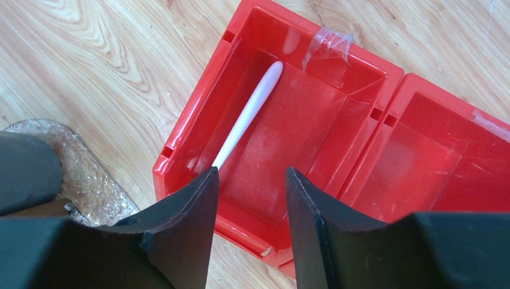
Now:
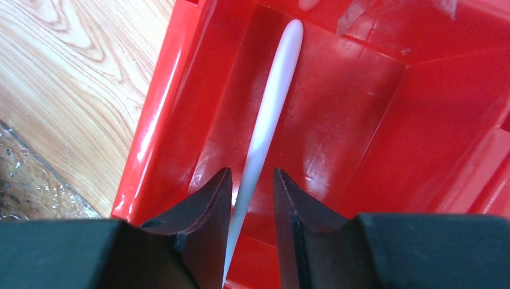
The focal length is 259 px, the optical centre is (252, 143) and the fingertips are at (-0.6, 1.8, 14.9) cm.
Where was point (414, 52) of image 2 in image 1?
[348, 86]
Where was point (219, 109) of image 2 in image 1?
[222, 119]
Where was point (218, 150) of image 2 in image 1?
[217, 148]
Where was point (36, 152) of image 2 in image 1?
[91, 152]
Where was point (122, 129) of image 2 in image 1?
[156, 137]
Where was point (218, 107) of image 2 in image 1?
[221, 118]
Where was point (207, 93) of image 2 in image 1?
[218, 108]
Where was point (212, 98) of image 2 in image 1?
[219, 112]
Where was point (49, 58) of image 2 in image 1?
[112, 89]
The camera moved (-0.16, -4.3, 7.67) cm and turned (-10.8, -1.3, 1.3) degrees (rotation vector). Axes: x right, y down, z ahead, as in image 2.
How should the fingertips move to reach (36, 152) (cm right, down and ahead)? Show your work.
Same point in image 1: (91, 152)
Lens distortion: small
Corrected for the turn = (91, 152) rotated by (10.8, 1.3, -1.3) degrees = (97, 107)
Disparity in x = 97 - 36 = 61 px
Pixels from centre = 97 - 252 = -155 px
Depth = (focal length * move right - pixels from centre * move ahead) / disparity = (259 * (-0.16) - (-155) * 7.67) / 61 = (-41.44 - (-1188.85)) / 61 = 1147.41 / 61 = 18.8 cm
Right of the camera: about -15.9 cm
Down from the camera: about 0.7 cm
Offset = (right, down, depth) - fingertips = (-15.9, 0.7, 18.8) - (-0.6, 1.8, 14.9) = (-15.3, -1.1, 3.9) cm
Between the fingers? no
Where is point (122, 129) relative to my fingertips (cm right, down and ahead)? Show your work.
Same point in image 1: (156, 137)
Lens distortion: small
Corrected for the turn = (156, 137) rotated by (10.8, 1.3, -1.3) degrees = (160, 90)
Disparity in y = 90 - 129 = -39 px
Pixels from centre = 90 - 143 = -53 px
Depth = (focal length * move down - pixels from centre * move ahead) / disparity = (259 * (-4.3) - (-53) * 7.67) / (-39) = (-1113.7 - (-406.51)) / (-39) = -707.19 / (-39) = 18.1 cm
Right of the camera = (x - centre x) * depth / focal length = (122 - 252) * 18.1 / 259 = -9.1 cm
Down from the camera = (y - centre y) * depth / focal length = (129 - 143) * 18.1 / 259 = -1.0 cm
Offset = (right, down, depth) - fingertips = (-9.1, -1.0, 18.1) - (-0.6, 1.8, 14.9) = (-8.5, -2.8, 3.2) cm
Between the fingers? no
